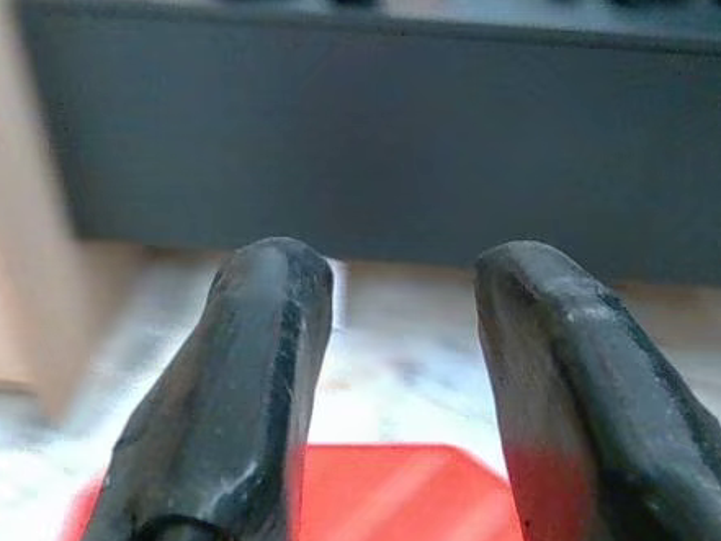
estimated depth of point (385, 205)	883 mm.
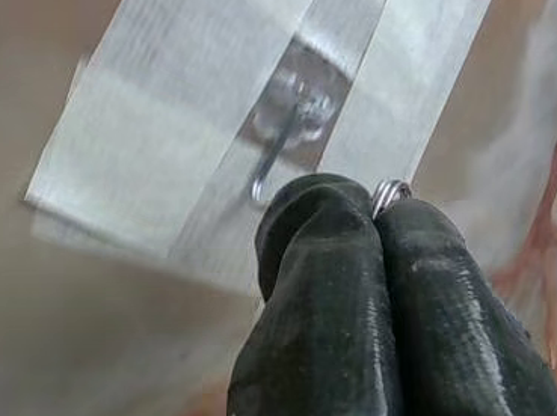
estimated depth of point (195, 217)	135 mm.
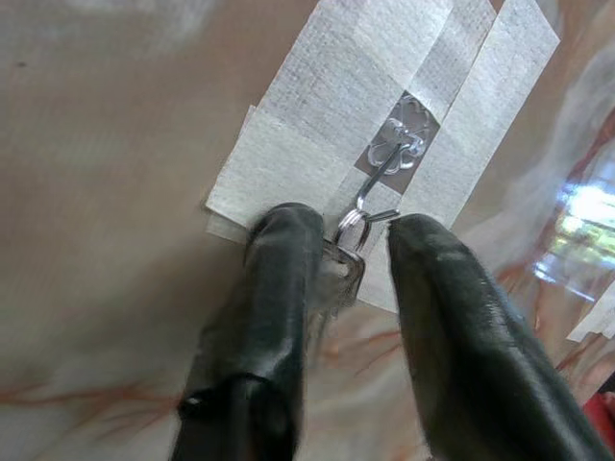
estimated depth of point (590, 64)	145 mm.
